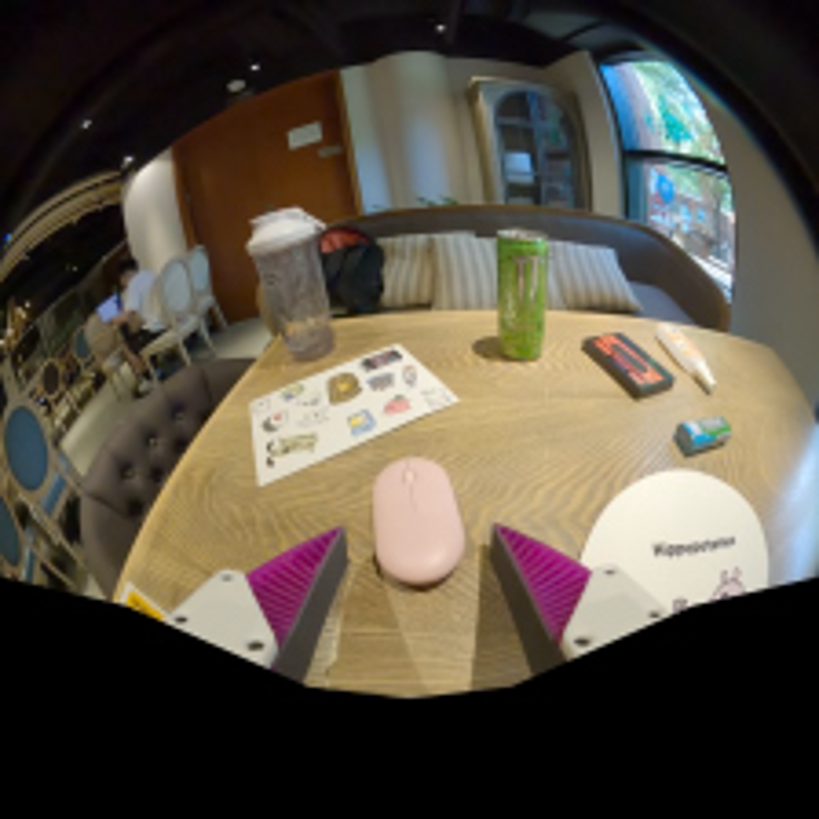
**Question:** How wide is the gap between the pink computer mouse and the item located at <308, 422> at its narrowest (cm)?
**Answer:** 7 centimeters.

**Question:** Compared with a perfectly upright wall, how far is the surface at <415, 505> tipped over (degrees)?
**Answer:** 88°.

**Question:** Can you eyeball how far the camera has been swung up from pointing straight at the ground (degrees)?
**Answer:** 51°.

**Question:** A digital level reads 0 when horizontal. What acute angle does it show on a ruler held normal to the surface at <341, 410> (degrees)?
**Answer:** 89°.

